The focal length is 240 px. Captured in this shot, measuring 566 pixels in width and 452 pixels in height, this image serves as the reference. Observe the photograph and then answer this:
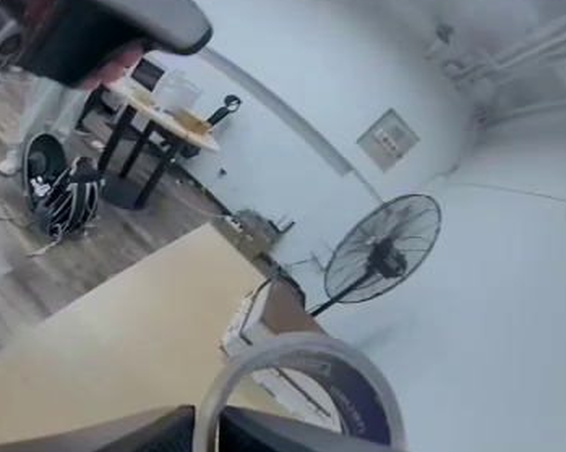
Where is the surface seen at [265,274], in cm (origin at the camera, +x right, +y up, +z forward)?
(-18.4, -53.0, 269.1)

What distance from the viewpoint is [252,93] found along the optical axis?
279.0 cm

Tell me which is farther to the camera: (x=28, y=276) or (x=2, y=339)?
(x=28, y=276)

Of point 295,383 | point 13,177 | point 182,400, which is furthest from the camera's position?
point 13,177

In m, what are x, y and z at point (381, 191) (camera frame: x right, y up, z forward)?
(1.087, 0.392, 2.822)

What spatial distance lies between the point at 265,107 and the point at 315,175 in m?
0.944

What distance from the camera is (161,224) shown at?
1801 millimetres

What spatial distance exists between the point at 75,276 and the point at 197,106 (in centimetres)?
260.6

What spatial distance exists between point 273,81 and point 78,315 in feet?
9.962

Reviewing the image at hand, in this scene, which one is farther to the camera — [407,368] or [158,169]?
[158,169]

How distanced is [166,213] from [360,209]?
2.078 meters

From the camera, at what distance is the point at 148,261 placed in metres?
0.336

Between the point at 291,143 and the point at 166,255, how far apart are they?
268.2 centimetres

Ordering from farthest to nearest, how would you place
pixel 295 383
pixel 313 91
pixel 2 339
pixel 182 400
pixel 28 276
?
1. pixel 313 91
2. pixel 28 276
3. pixel 2 339
4. pixel 295 383
5. pixel 182 400

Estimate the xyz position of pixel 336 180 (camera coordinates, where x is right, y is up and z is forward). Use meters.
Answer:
(0.597, 0.508, 2.883)

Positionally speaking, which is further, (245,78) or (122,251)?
(245,78)

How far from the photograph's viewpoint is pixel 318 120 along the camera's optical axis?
2.754m

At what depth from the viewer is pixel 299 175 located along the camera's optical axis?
114.87 inches

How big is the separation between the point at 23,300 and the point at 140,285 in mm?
878

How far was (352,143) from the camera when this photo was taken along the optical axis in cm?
276.8

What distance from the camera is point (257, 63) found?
8.737 feet

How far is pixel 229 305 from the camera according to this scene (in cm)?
42.5

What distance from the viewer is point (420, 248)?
4.357 feet
